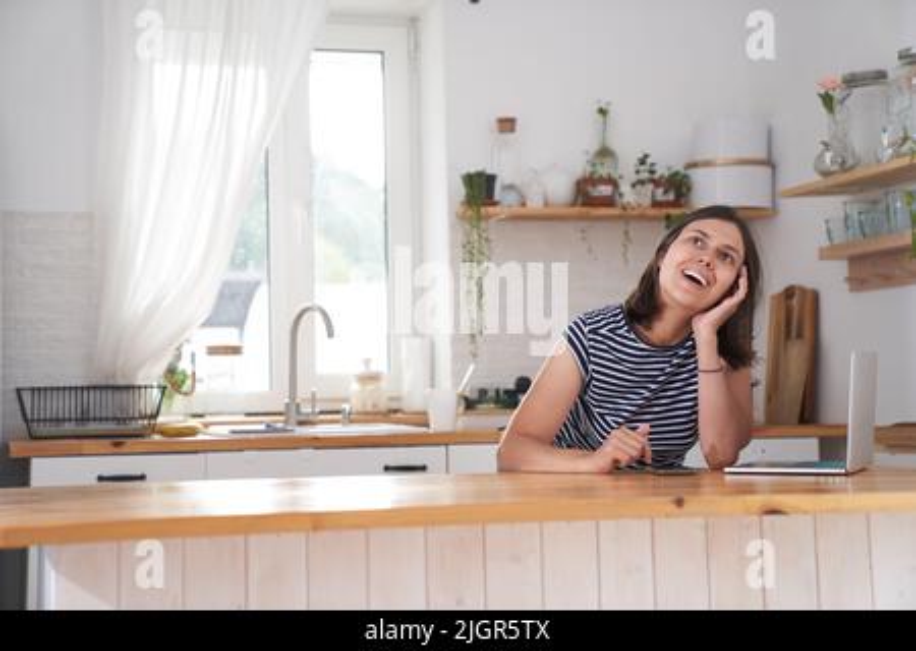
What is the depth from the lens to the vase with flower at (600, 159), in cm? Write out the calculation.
Edges: (598, 104), (597, 207)
True size across the view ≈ 37.7 cm
Size in pixels = √((598 − 597)² + (207 − 104)²) = 103 px
Focal length ≈ 1320 px
Depth = focal length × true size / size in pixels = 1320 × 37.7 / 103 = 483.1 cm
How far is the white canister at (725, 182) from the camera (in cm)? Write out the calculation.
Edges: (689, 184), (775, 184)
True size across the view ≈ 31.3 cm
Size in pixels = 775 − 689 = 86 px
Depth = focal length × true size / size in pixels = 1320 × 31.3 / 86 = 480.4 cm
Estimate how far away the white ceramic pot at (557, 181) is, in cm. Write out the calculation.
Edges: (559, 163), (559, 205)
True size across the view ≈ 15.2 cm
Size in pixels = 205 − 163 = 42 px
Depth = focal length × true size / size in pixels = 1320 × 15.2 / 42 = 477.7 cm
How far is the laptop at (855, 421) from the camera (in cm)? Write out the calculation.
Edges: (735, 474), (871, 351)
True size across the view ≈ 32.8 cm
Size in pixels = √((871 − 735)² + (474 − 351)²) = 183 px
Depth = focal length × true size / size in pixels = 1320 × 32.8 / 183 = 236.6 cm
